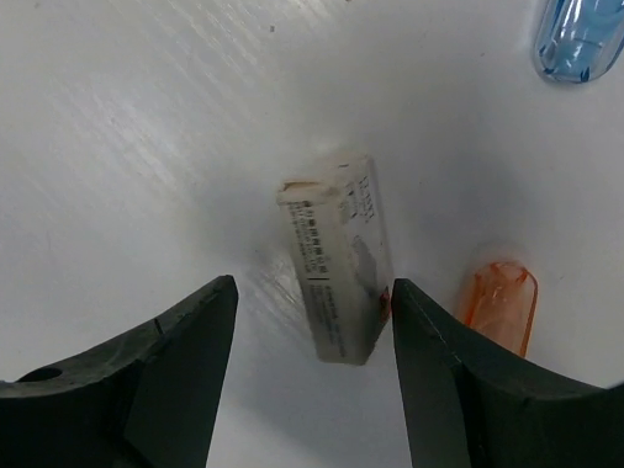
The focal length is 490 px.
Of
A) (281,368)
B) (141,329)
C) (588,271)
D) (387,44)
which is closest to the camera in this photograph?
(141,329)

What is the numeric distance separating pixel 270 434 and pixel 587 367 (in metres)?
0.119

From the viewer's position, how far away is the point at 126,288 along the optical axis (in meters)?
0.168

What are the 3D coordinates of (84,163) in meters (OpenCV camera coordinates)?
(-0.070, -0.022, 0.151)

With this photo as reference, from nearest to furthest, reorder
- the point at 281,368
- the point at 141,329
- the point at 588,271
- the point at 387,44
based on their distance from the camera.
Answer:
the point at 141,329
the point at 387,44
the point at 588,271
the point at 281,368

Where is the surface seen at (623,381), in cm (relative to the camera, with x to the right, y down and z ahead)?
(11.5, 5.5, 17.4)

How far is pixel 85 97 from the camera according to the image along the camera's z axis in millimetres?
144

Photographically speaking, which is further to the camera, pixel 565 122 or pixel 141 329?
pixel 565 122

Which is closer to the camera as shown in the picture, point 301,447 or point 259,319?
point 259,319

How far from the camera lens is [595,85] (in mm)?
131

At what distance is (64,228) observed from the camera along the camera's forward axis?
16.1cm

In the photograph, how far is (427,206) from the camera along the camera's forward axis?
149 mm

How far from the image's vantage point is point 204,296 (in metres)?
0.124

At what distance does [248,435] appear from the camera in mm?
189

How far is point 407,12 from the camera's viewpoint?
0.128 m

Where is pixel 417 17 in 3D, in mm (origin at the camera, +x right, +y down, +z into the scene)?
(29, -59, 128)

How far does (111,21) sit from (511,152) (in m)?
0.120

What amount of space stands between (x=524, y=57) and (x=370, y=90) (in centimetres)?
4.3

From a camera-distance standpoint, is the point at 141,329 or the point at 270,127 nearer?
the point at 141,329

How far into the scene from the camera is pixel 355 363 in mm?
145

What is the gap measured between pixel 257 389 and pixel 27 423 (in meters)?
0.135

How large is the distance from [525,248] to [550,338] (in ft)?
0.120

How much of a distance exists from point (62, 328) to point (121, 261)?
0.038m
